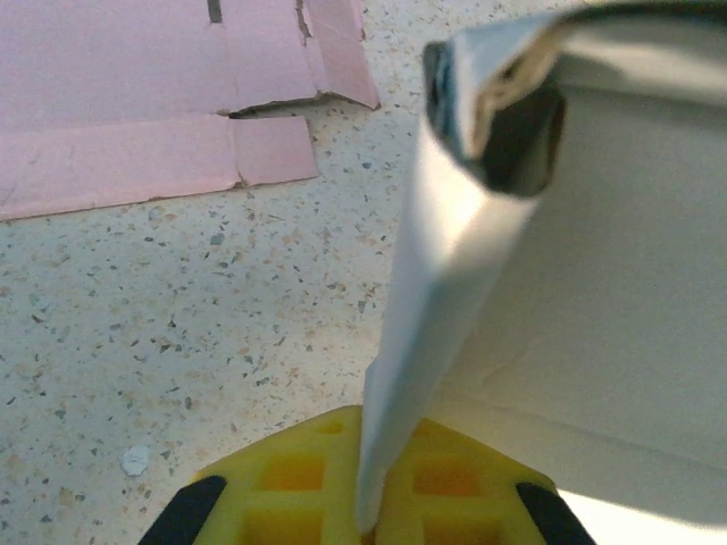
From the fingertips, how would one move along the gripper's axes to arrive at the pink cardboard sheet at column 117, row 87?
=> left 9.0 centimeters, up 6.0 centimeters, forward 9.9 centimeters
